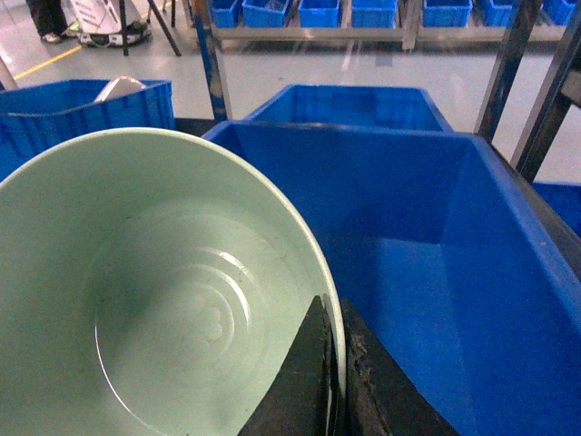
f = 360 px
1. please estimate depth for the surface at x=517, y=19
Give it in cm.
~70.2 centimetres
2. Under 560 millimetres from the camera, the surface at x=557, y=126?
no
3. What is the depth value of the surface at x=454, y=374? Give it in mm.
~368 millimetres
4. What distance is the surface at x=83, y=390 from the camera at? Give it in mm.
~125 millimetres
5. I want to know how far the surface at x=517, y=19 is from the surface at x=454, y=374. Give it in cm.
~69.8 centimetres
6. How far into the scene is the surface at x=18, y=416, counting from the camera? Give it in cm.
~11.3 centimetres
